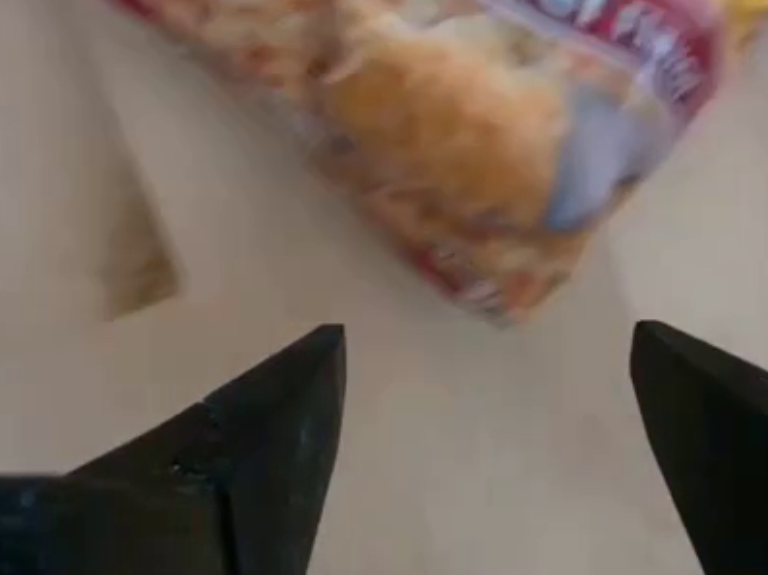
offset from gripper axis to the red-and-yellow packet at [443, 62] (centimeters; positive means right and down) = [-0.8, -4.7]
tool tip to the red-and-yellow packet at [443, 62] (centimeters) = 4.8
